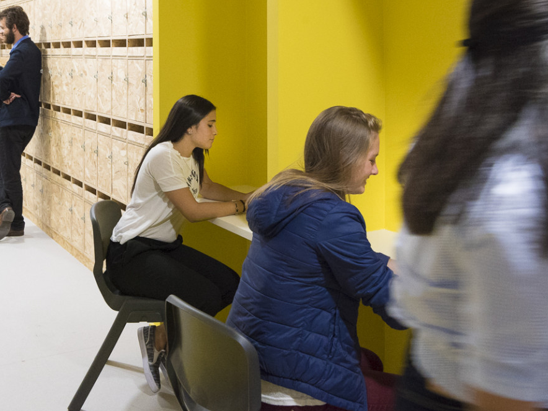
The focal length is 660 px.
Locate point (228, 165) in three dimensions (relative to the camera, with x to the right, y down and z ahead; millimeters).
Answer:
(-226, -200, 3261)

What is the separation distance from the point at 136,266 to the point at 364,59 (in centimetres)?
122

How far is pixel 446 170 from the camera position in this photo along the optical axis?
791 millimetres

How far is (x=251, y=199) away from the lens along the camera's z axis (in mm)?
1751

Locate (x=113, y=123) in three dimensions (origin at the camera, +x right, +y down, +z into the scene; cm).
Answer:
(-106, -54, 432)

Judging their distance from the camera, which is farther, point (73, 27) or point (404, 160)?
point (73, 27)

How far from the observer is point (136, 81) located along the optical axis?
3.88 m

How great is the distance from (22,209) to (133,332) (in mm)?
2567

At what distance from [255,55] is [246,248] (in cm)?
93

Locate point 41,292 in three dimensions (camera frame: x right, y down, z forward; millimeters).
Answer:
(-1522, 569, 4305)

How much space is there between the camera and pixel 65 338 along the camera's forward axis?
3579 millimetres

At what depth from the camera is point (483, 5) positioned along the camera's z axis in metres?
0.80

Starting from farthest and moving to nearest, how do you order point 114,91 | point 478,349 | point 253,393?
point 114,91, point 253,393, point 478,349

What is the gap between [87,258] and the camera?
4.82 meters

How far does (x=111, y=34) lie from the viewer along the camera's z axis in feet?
13.9

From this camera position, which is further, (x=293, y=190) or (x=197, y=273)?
(x=197, y=273)

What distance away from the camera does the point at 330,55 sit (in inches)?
91.5

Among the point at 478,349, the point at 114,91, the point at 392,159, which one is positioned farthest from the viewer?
the point at 114,91

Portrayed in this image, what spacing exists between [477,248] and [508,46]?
24 centimetres

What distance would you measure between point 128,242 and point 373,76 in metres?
1.20

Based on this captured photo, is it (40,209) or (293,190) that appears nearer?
(293,190)

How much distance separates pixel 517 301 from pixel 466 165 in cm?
16

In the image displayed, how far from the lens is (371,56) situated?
2456 mm
